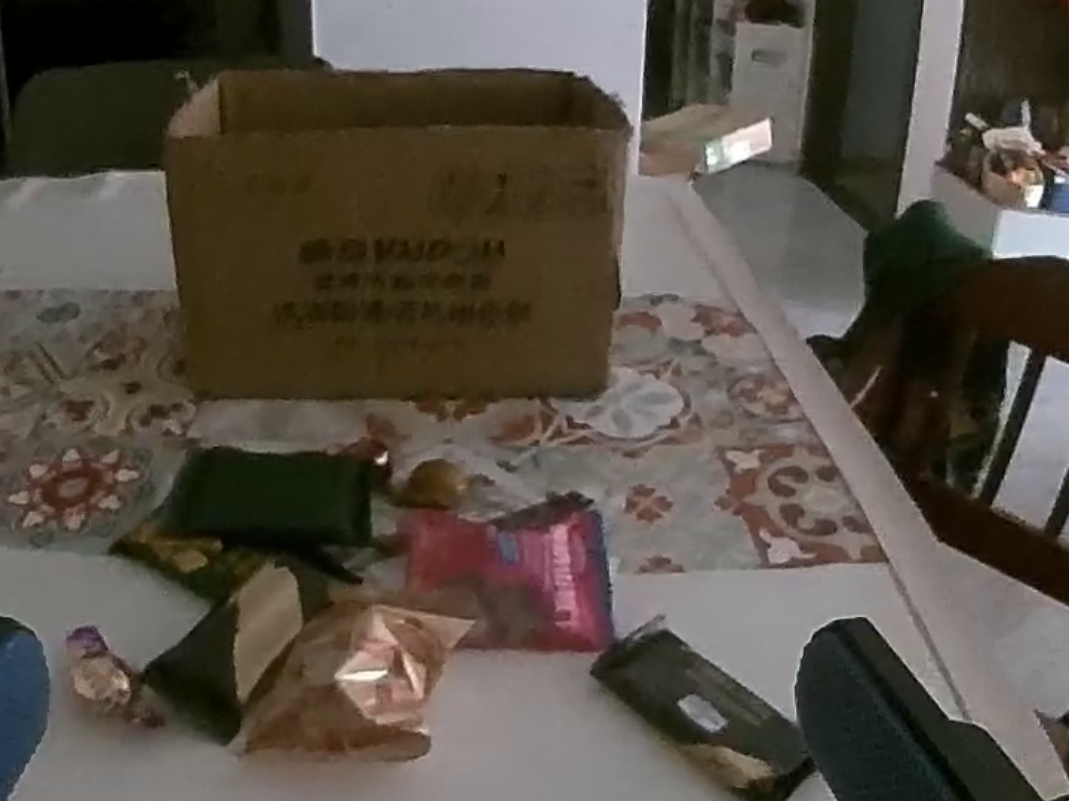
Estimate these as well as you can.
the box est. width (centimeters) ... 22.8
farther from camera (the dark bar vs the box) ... box
